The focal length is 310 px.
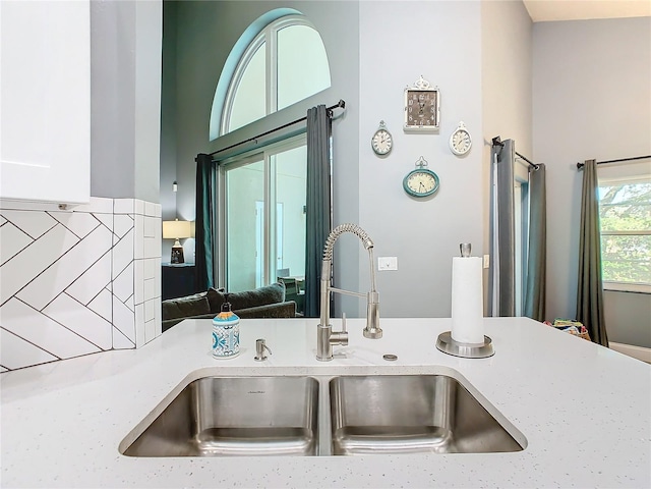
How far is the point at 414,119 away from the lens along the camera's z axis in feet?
7.88

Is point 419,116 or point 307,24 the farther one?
point 307,24

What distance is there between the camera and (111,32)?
100 cm

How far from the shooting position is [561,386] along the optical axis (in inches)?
30.1

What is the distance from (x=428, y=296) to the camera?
243 cm

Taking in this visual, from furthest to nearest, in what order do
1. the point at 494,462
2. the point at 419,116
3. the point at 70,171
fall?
1. the point at 419,116
2. the point at 70,171
3. the point at 494,462

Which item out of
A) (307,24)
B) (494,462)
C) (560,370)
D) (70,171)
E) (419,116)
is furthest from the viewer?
(307,24)

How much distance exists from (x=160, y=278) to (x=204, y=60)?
4.26 m

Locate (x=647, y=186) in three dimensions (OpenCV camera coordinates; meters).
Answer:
(3.27, -0.58, 3.20)

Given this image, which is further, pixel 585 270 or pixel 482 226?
pixel 585 270

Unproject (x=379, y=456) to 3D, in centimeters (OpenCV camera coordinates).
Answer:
(9, 35, 52)

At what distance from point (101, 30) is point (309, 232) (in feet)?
6.49

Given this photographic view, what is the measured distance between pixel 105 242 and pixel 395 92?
2227 mm

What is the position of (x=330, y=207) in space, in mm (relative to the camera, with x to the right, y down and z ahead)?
(39, -318, 2693)

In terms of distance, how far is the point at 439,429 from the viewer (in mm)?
876

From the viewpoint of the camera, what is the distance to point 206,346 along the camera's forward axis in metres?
1.04

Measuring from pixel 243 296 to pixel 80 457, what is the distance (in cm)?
184

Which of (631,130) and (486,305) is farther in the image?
(631,130)

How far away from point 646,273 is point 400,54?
10.9 feet

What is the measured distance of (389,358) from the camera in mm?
945

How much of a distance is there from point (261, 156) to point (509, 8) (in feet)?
9.43

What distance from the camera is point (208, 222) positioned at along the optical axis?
4168 mm

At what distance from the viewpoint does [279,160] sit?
11.9ft
